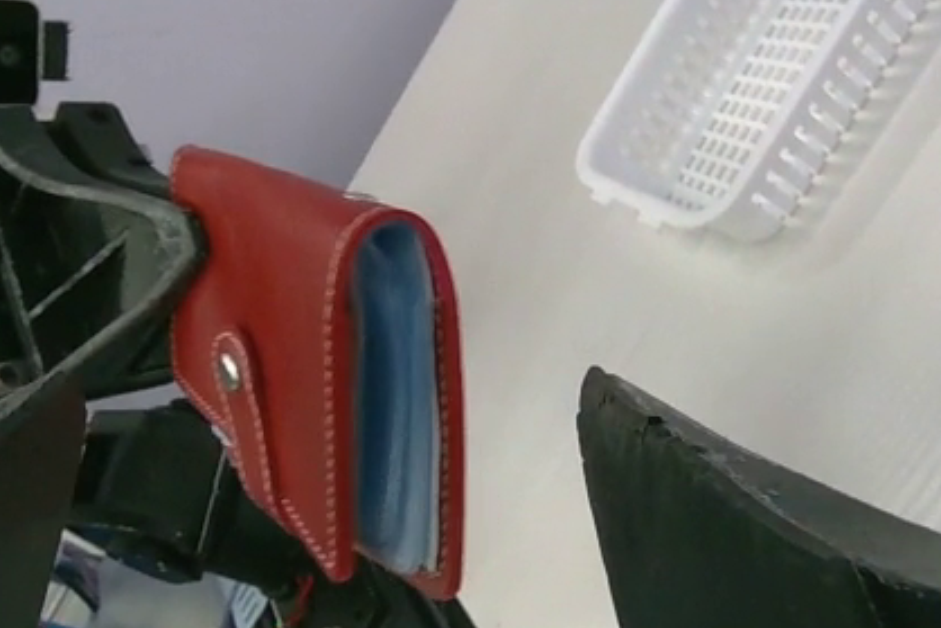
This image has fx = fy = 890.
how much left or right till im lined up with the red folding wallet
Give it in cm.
Left 1.4 cm.
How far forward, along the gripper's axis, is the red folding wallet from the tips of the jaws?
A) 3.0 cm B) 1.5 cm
A) 3.0 cm
